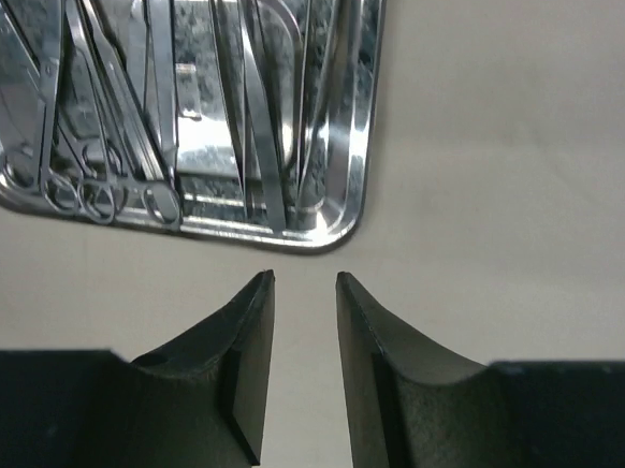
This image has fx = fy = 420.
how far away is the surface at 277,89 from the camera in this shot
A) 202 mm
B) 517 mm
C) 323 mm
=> A
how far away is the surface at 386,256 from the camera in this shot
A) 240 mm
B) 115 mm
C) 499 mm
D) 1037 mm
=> A
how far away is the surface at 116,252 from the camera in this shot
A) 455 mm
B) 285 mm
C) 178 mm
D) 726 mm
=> B
